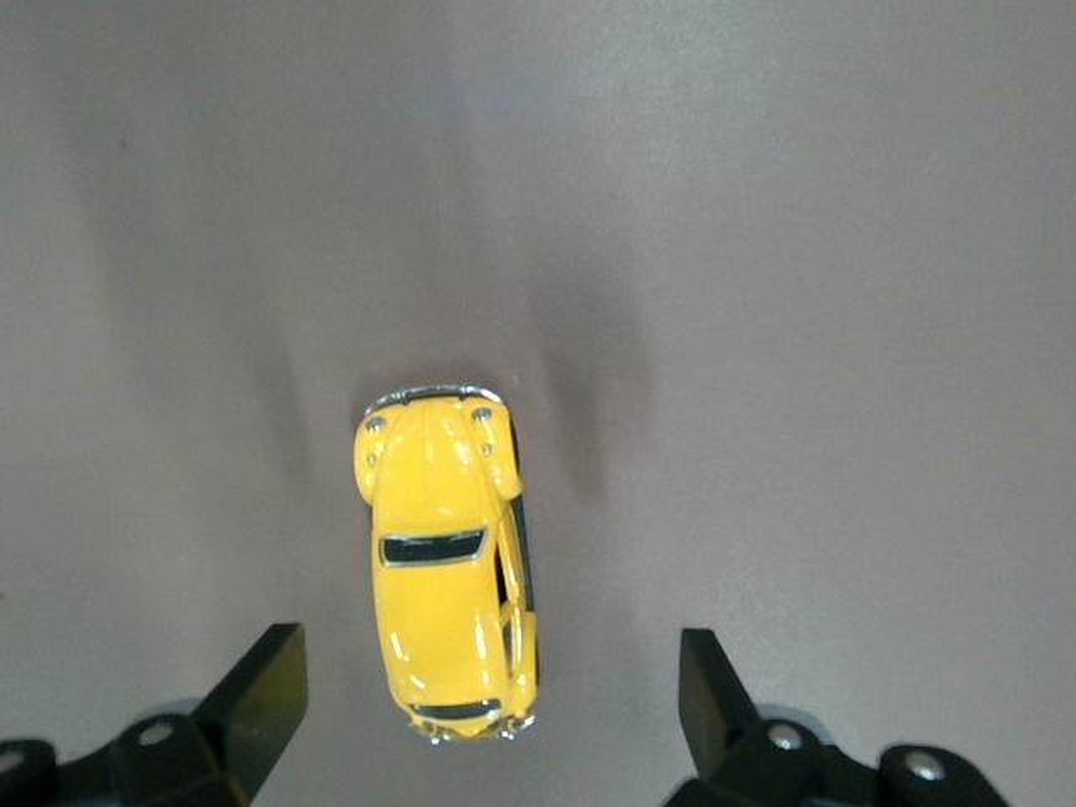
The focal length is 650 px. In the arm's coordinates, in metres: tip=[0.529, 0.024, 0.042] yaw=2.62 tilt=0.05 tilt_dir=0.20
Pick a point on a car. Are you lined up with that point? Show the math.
Car: pixel (446, 553)
Spot straight below the gripper: (503, 621)
Error right in the picture ≈ -0.015 m
Error up in the picture ≈ 0.019 m
Picture right, in the arm's axes = (cos(yaw), sin(yaw)) = (cos(2.62), sin(2.62)) = (-0.867, 0.498)
Picture up, in the arm's axes = (-sin(yaw), cos(yaw)) = (-0.498, -0.867)
Move = error right × picture right + error up × picture up = -0.015 × (-0.867, 0.498) + 0.019 × (-0.498, -0.867) = (0.004, -0.024) m
Target = tip + move = (0.529, 0.024) + (0.004, -0.024) = (0.533, 0.000) m
Length of the move = √(0.004² + (-0.024)²) = 0.024 m
Lined up (within 0.02 m)? 0.024 ≥ 0.02, so no
